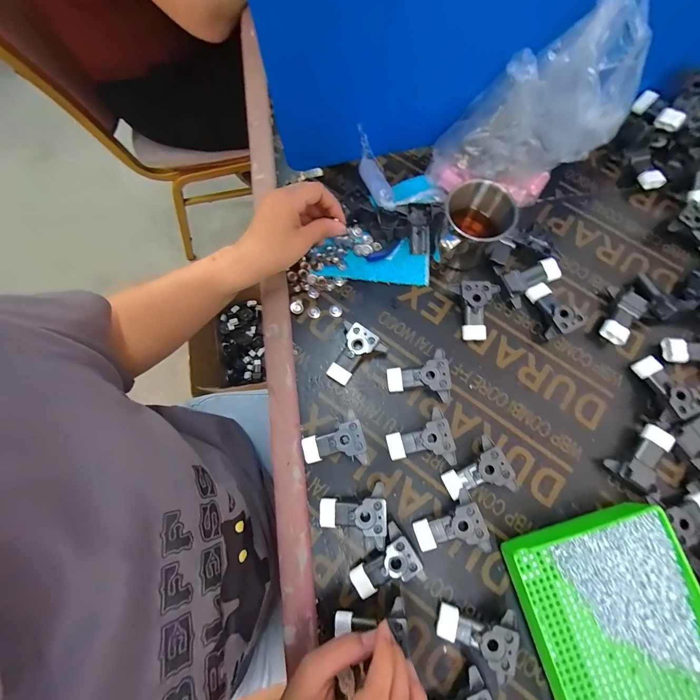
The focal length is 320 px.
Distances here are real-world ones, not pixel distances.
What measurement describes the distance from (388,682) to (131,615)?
180 millimetres

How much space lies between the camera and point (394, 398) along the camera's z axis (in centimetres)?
35.7

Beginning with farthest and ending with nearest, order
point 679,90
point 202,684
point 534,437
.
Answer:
point 679,90
point 534,437
point 202,684

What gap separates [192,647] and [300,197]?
36.5 centimetres

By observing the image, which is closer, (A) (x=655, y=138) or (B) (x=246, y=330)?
(A) (x=655, y=138)

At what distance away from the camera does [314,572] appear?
12.23 inches

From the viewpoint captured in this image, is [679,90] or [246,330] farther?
[246,330]

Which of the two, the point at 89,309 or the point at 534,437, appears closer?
the point at 89,309

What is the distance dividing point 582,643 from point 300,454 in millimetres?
310

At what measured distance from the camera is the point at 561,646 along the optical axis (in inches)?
11.33

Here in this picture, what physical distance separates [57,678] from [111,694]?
0.03 meters

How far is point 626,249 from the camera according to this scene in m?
0.40

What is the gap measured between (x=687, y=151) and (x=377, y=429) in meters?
0.53

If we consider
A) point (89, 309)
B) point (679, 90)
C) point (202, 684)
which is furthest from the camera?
point (679, 90)

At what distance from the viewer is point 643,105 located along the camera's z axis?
0.43 meters

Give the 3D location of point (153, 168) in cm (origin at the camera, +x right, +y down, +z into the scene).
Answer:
(-50.7, -46.7, 81.6)

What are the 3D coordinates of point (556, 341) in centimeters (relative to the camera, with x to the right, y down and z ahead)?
(24.2, -1.0, 37.1)

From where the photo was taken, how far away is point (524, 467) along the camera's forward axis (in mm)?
334

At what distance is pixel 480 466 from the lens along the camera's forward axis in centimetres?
31.5

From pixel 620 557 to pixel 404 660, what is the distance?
0.706 feet

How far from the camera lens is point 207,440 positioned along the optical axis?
1.293 ft

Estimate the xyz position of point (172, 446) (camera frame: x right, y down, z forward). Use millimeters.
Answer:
(-134, 72, 238)

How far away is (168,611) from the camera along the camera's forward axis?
0.19 meters
